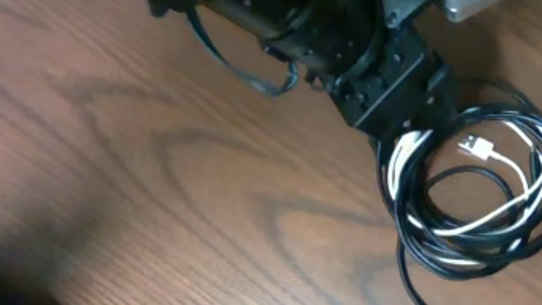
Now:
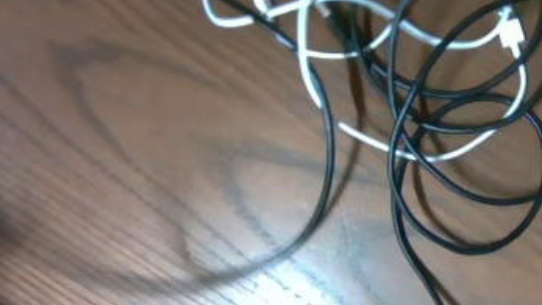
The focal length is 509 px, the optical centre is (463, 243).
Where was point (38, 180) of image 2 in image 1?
[126, 227]
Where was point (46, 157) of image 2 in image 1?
[135, 209]
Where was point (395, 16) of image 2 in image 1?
hidden
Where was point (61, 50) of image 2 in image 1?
[159, 135]
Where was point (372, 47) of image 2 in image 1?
hidden
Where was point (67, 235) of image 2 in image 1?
[142, 268]
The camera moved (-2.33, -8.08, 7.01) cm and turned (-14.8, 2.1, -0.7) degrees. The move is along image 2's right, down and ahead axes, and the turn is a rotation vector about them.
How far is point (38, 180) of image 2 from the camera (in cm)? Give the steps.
Match in image 1: (126, 227)
Lens distortion: too large to triangulate
Estimated depth ≈ 31.3 cm
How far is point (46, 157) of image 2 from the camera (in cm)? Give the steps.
Match in image 1: (135, 209)
Lens distortion: too large to triangulate
Estimated depth ≈ 31.3 cm
